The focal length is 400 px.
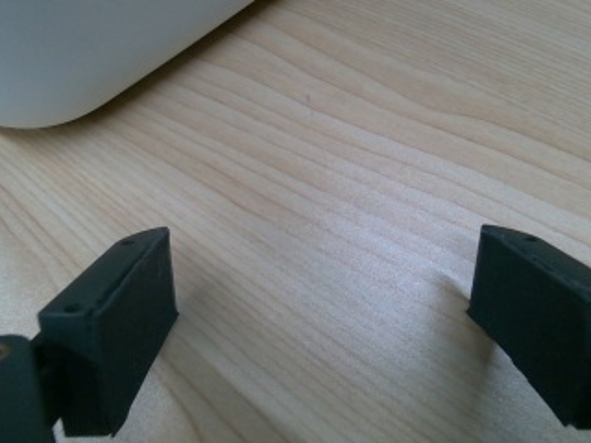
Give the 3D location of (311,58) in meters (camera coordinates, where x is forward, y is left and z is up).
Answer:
(0.152, -0.006, 0.062)

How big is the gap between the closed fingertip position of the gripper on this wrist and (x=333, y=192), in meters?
0.02

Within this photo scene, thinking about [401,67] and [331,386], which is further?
[401,67]

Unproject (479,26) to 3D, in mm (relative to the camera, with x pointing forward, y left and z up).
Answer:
(162, -74, 79)

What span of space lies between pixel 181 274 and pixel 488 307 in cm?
7.7

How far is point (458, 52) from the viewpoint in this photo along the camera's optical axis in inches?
6.07

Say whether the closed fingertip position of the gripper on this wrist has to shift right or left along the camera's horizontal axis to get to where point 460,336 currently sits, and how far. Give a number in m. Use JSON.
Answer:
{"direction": "right", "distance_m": 0.035}

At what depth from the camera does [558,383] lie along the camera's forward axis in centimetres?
6.6

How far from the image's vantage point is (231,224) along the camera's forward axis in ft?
0.39

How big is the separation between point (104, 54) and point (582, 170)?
0.497ft

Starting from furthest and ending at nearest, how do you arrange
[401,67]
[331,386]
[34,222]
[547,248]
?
[401,67]
[34,222]
[331,386]
[547,248]

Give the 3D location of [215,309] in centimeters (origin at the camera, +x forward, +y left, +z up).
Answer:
(10.6, 2.1, -2.3)

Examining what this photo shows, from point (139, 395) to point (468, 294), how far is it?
88 millimetres

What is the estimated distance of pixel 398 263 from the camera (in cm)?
11.3

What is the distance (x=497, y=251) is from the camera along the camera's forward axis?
8.1 centimetres

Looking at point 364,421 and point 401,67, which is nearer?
point 364,421

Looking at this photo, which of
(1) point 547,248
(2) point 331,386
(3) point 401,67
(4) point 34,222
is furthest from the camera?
(3) point 401,67

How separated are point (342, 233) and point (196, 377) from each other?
0.06 m

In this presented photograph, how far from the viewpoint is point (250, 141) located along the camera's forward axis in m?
0.13

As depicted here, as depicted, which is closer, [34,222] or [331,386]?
[331,386]

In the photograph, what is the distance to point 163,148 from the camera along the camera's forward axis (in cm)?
13.1

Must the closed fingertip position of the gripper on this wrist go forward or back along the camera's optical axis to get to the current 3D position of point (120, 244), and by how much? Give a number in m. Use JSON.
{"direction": "back", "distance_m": 0.033}

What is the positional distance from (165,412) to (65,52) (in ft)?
0.32

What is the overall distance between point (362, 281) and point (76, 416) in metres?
0.07

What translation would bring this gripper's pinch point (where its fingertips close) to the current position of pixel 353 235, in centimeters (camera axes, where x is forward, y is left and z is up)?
(0.4, -0.9, 0.2)

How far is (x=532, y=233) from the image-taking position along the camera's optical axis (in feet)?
0.39

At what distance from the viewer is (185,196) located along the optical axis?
0.403 ft
